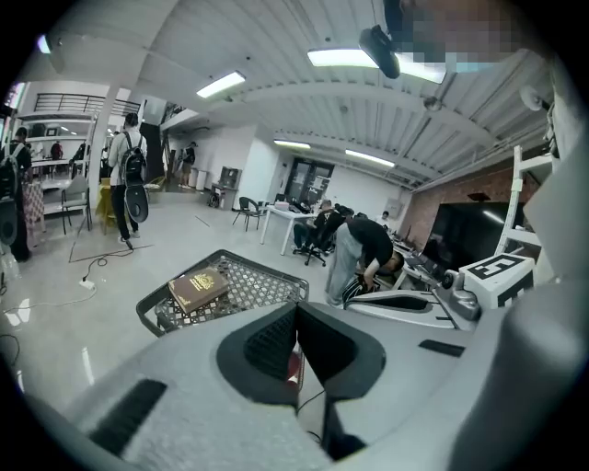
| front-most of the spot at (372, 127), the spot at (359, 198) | spot at (372, 127) |
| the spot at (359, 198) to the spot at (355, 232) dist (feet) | 12.9 |
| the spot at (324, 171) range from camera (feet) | 15.8 |
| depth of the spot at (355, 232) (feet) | 4.2 |
